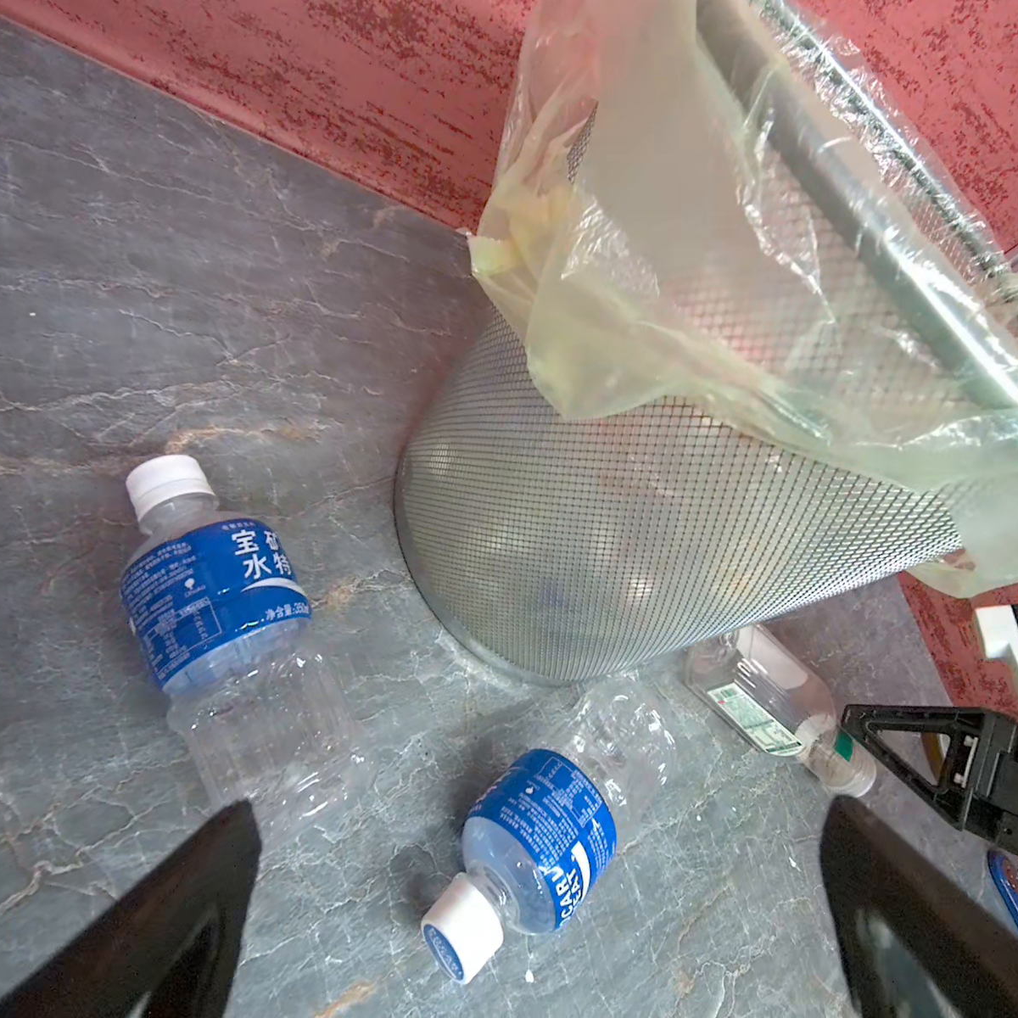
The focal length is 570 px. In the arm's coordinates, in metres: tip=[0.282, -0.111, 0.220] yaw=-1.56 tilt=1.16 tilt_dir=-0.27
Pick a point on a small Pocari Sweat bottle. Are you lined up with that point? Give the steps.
Small Pocari Sweat bottle: at (548, 821)
Where the gripper would land, going straight down: (257, 902)
Gap right in the image ≈ 0.105 m
Gap up in the image ≈ 0.029 m
Image right, in the arm's axes = (cos(yaw), sin(yaw)) = (cos(-1.56), sin(-1.56)) = (0.011, -1.000)
Image up, in the arm's axes = (-sin(yaw), cos(yaw)) = (1.000, 0.011)
Move = gap right × image right + gap up × image up = 0.105 × (0.011, -1.000) + 0.029 × (1.000, 0.011) = (0.030, -0.105) m
Goal = tip + move = (0.282, -0.111) + (0.030, -0.105) = (0.312, -0.216) m
Length of the move = √(0.030² + (-0.105)²) = 0.109 m
Lined up (within 0.02 m)? 0.109 ≥ 0.02, so no
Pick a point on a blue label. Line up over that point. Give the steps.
Blue label: at (209, 588)
Where the gripper would land, going straight down: (257, 902)
Gap right in the image ≈ -0.055 m
Gap up in the image ≈ 0.094 m
Image right, in the arm's axes = (cos(yaw), sin(yaw)) = (cos(-1.56), sin(-1.56)) = (0.011, -1.000)
Image up, in the arm's axes = (-sin(yaw), cos(yaw)) = (1.000, 0.011)
Move = gap right × image right + gap up × image up = -0.055 × (0.011, -1.000) + 0.094 × (1.000, 0.011) = (0.093, 0.056) m
Goal = tip + move = (0.282, -0.111) + (0.093, 0.056) = (0.375, -0.055) m
Length of the move = √(0.093² + 0.056²) = 0.109 m
Already lined up (within 0.02 m)? 0.109 ≥ 0.02, so no
